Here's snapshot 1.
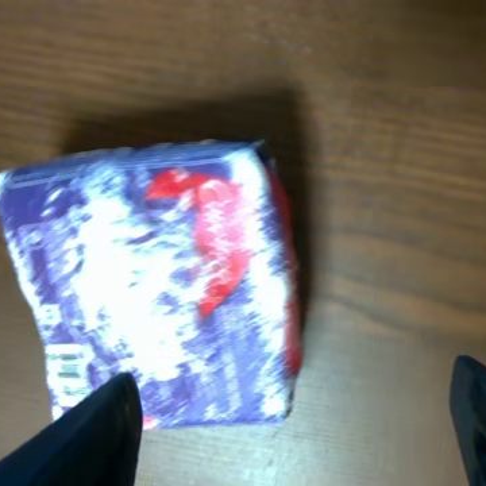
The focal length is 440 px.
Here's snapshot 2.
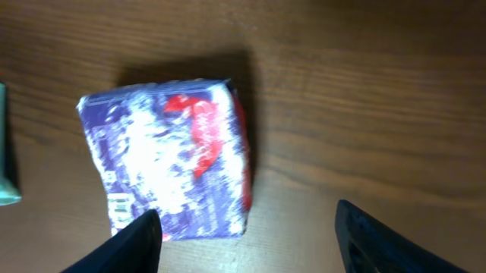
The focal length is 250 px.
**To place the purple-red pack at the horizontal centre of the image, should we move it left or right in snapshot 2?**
right

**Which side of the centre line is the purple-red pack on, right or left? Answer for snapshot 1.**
left

